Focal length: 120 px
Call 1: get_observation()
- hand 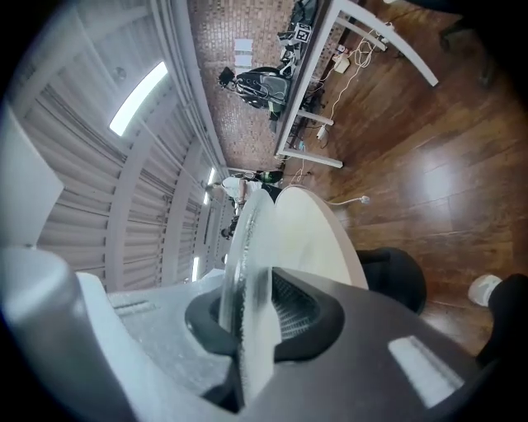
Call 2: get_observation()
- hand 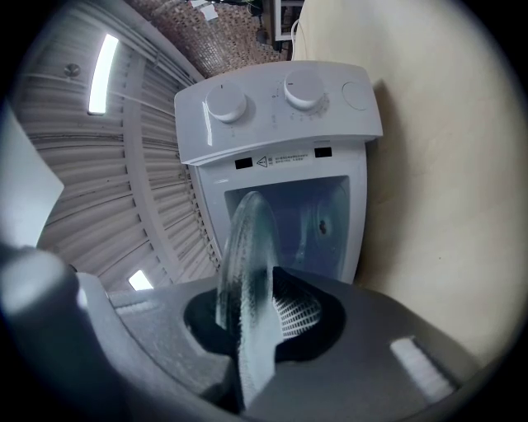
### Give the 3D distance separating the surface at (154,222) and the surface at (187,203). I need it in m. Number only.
1.2

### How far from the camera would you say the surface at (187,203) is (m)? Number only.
2.4

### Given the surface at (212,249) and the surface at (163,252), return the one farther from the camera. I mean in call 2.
surface at (212,249)

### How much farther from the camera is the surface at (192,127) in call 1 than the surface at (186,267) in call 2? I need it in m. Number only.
0.6

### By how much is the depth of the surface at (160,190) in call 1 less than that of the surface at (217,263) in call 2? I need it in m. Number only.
1.1

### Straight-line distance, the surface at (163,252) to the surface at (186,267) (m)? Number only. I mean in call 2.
0.8

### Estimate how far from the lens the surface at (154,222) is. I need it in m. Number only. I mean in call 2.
1.3

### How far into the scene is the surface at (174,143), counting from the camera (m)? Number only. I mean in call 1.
2.2

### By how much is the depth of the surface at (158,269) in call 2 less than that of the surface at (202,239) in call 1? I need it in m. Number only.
2.6

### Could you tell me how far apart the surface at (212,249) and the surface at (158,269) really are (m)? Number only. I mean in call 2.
1.7

